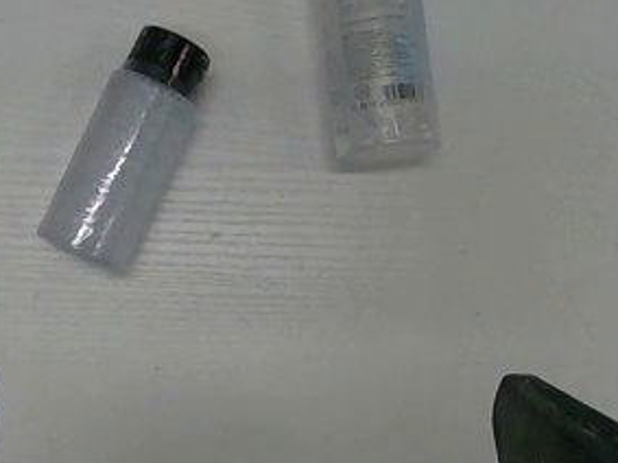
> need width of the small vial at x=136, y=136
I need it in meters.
0.035 meters
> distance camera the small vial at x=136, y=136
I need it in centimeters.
31.3 centimeters
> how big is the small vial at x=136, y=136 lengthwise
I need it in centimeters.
9.0 centimeters
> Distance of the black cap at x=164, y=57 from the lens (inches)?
12.4 inches
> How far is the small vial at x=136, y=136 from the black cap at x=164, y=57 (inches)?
1.2 inches
